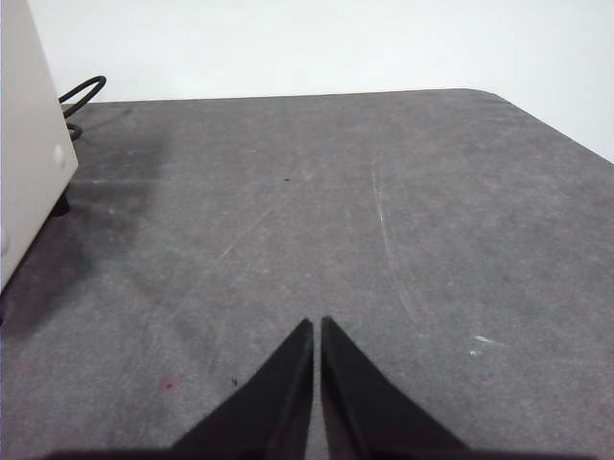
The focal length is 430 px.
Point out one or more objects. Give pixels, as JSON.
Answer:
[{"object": "black cable", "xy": [86, 97]}]

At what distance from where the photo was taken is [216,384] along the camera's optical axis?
0.242m

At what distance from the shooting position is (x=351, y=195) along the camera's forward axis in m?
0.424

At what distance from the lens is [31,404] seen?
9.06 inches

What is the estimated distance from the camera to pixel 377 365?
25.5 centimetres

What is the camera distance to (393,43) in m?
0.664

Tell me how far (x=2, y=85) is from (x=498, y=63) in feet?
2.221

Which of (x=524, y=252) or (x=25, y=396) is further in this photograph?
(x=524, y=252)

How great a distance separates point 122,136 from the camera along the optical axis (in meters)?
0.543

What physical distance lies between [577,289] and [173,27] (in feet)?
1.935

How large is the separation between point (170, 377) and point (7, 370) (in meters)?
0.094

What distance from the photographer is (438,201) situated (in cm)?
41.7

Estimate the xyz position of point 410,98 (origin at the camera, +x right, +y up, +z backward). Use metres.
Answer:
(0.153, 0.209, -0.694)

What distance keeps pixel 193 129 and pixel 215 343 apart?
14.64 inches

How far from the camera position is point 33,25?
319 millimetres

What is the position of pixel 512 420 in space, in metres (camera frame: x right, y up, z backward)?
(0.103, -0.100, -0.227)

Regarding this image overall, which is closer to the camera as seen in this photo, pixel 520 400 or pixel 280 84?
pixel 520 400
